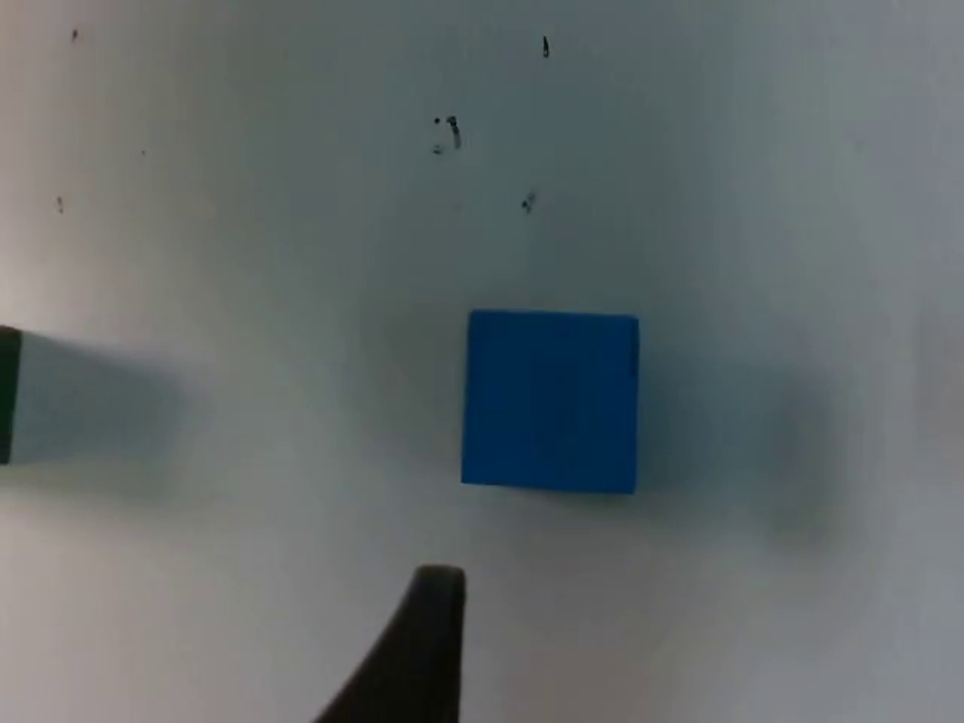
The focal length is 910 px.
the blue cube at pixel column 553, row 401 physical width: 0.049 m
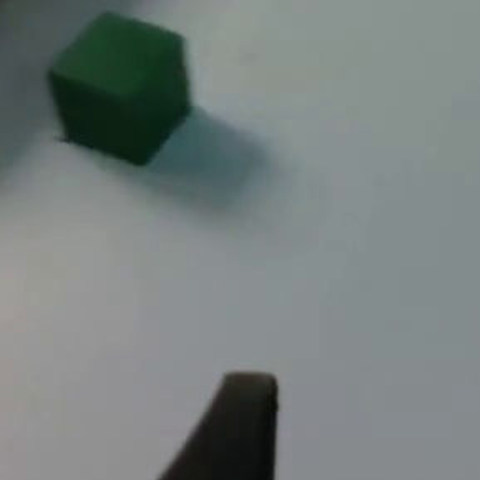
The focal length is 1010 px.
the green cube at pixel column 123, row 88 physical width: 0.078 m
